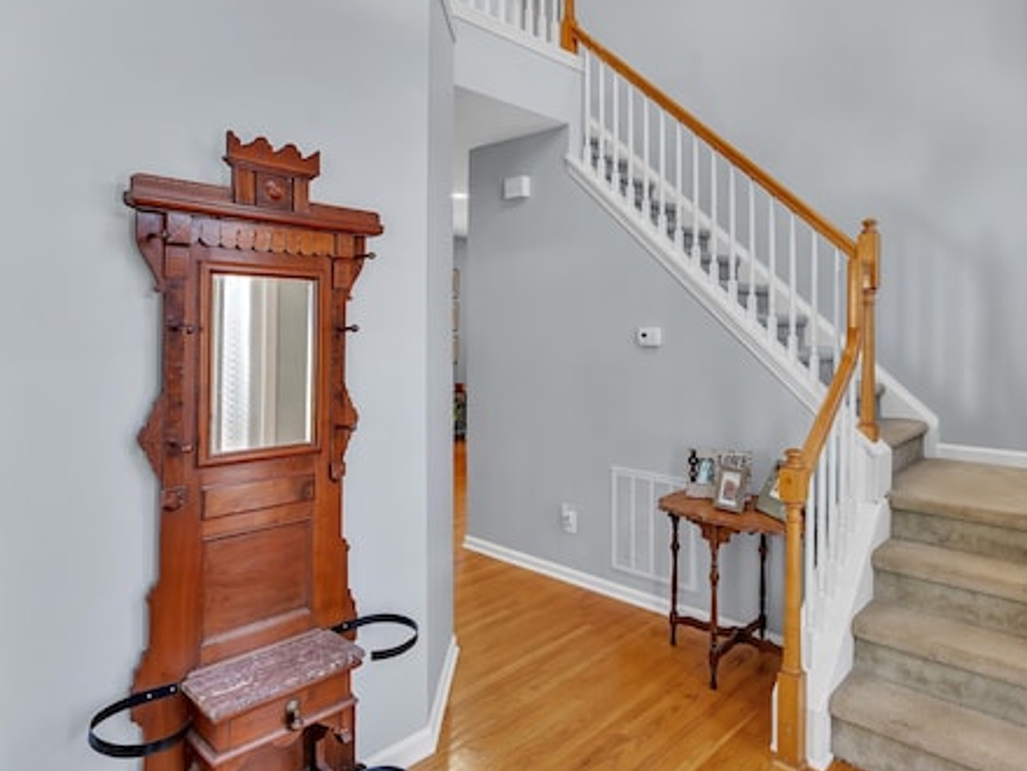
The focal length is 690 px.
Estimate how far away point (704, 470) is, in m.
3.311
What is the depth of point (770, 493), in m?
3.049
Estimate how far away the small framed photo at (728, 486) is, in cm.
307.0
